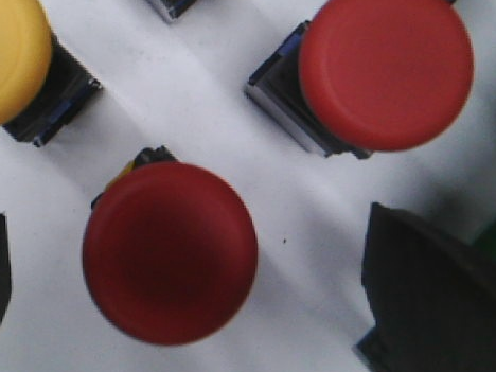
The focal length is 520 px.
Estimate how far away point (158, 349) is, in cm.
18.2
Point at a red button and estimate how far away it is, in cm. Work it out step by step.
Location: (171, 242)
Edge pixels: (170, 162), (170, 343)
Span in pixels = 343 - 162 = 181 px
Actual span ≈ 3.8 cm
Depth = focal length * actual span / span in pixels = 520 * 3.8 / 181 = 10.9 cm
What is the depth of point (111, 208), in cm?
11.2
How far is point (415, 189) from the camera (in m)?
0.188
